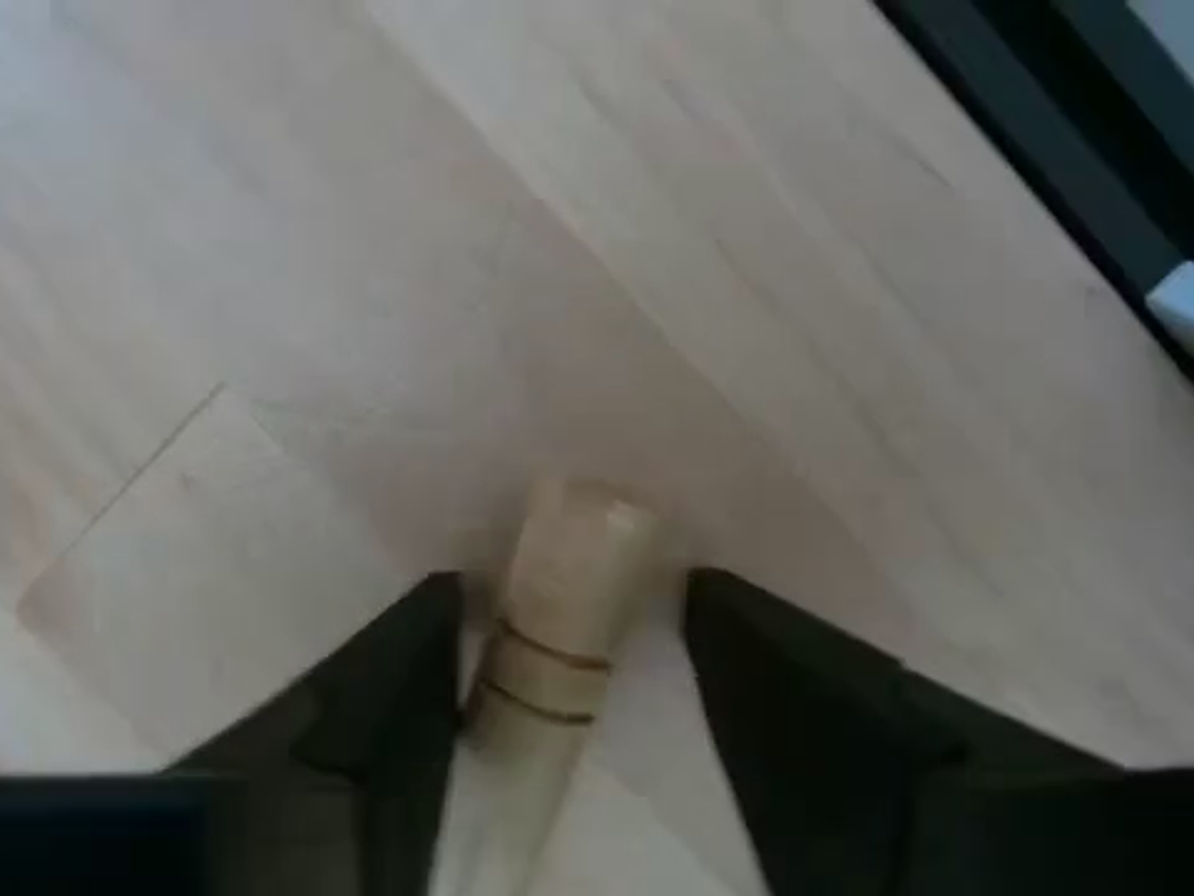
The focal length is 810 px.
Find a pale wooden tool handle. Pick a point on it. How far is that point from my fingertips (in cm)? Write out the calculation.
Where the fingertips would meet: pixel (568, 595), depth ≈ 11.0 cm
Pale wooden tool handle: pixel (583, 548), depth ≈ 9.4 cm
Ahead = object depth − fingertip depth = 9.4 − 11.0 = -1.6 cm
Right of the fingertips ≈ 0.0 cm
Down from the fingertips ≈ -0.8 cm
Straight-line distance = √(ahead² + right² + down²) = √((-1.6)² + 0.0² + (-0.8)²) = 1.8 cm
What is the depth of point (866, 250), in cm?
9.2
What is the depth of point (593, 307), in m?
0.096
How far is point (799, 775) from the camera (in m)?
0.075
